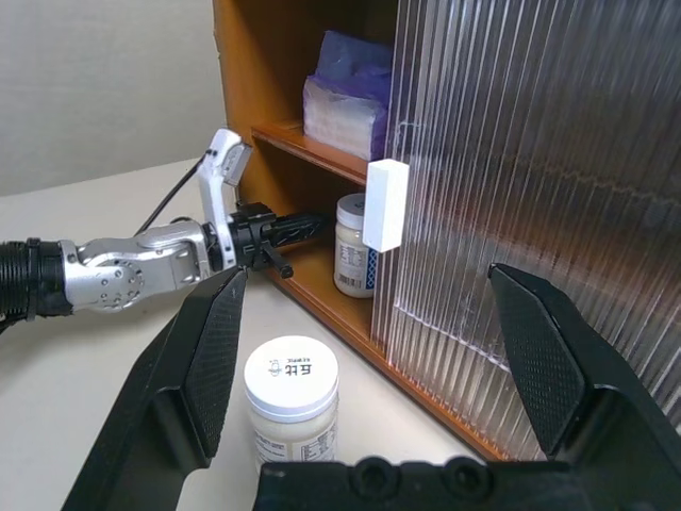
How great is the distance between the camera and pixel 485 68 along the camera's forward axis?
179mm

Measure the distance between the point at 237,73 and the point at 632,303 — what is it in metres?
0.31

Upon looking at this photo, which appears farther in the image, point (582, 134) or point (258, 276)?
point (258, 276)

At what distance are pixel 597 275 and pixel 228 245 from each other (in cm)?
25.9

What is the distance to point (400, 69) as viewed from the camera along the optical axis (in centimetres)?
21.3

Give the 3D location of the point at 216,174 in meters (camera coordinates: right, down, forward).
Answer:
(-0.095, -0.065, 0.338)

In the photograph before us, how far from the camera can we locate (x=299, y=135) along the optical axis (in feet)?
1.12

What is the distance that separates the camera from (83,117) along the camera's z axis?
2.792 ft

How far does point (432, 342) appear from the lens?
0.847ft

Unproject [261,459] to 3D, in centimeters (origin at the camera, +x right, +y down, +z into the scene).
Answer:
(-4.0, 11.1, 22.6)

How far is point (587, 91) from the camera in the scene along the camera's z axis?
0.15m

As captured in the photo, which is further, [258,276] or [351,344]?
[258,276]

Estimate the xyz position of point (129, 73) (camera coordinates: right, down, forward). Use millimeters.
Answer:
(-424, -373, 857)

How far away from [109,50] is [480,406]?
92.9cm

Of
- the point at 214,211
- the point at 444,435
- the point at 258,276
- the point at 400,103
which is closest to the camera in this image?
the point at 400,103

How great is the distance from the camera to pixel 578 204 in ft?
0.55

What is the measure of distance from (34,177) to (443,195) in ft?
3.08

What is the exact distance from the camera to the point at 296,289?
37.7 centimetres

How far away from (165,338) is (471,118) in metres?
0.17

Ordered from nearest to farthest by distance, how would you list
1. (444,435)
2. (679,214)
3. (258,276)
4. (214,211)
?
(679,214) < (444,435) < (214,211) < (258,276)

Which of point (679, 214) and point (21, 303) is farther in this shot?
point (21, 303)

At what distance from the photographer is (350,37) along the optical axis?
30.8 cm
